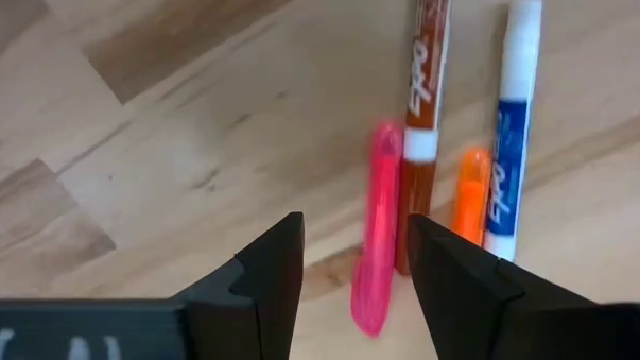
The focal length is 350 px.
Teleop check — nudging the hand 1 inch forward, would it still be short of the pink marker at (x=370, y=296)? Write 1 for yes and 0 for no.
Answer:
0
Say the move that gets the fingers lined up with the pink marker.
Answer:
0.2 inches right, then 1.5 inches down.
